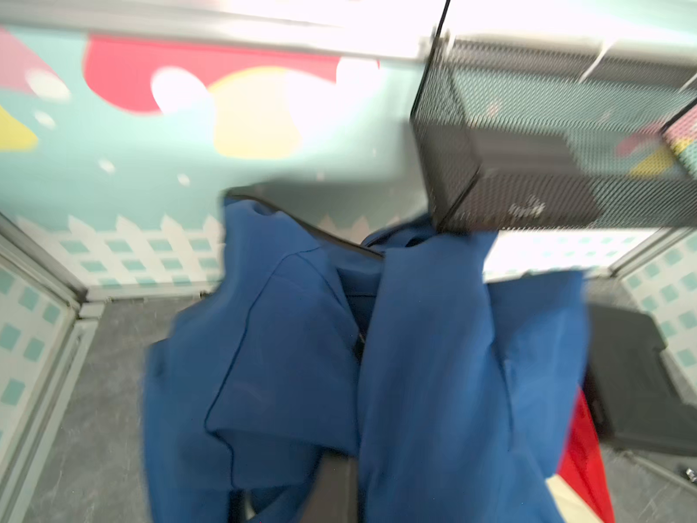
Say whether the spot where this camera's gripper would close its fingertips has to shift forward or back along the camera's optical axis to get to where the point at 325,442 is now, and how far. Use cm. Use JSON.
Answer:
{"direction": "back", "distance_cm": 2.1}

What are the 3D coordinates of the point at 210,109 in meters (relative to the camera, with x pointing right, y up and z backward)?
(-0.153, 0.159, -0.331)

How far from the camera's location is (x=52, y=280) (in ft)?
1.659

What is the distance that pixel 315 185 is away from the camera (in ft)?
1.420

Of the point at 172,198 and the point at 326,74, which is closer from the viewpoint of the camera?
the point at 326,74

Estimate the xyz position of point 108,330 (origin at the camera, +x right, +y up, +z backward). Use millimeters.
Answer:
(-404, -108, -516)

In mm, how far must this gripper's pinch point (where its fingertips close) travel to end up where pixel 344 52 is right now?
286

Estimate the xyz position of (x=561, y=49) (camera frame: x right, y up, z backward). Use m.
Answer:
(0.213, 0.198, -0.277)

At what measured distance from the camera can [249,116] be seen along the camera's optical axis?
0.342 m

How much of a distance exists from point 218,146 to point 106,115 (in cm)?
10.9

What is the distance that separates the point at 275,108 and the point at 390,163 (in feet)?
0.552

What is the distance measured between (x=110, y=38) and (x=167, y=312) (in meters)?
0.398

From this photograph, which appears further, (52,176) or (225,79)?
(52,176)

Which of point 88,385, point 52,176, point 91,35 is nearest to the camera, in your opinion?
point 91,35

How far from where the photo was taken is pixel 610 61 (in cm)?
28.6

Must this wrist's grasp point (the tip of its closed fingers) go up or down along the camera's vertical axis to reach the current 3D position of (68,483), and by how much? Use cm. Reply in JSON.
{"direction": "down", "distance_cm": 22.2}

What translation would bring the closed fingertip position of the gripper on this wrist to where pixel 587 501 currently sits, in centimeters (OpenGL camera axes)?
(34.5, -28.1, -32.2)

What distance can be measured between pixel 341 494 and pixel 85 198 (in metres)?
0.503

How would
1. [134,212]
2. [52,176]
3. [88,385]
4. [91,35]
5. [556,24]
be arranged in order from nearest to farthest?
[91,35] < [556,24] < [52,176] < [134,212] < [88,385]

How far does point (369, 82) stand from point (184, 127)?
8.56 inches

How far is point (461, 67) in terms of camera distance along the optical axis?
0.283 meters

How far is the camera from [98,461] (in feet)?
1.374

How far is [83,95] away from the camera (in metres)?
0.305

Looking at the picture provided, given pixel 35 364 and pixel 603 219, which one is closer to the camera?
pixel 603 219

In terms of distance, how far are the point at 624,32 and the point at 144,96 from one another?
1.721 feet

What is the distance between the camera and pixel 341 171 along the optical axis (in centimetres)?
42.0

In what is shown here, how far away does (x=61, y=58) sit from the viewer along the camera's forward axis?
279 millimetres
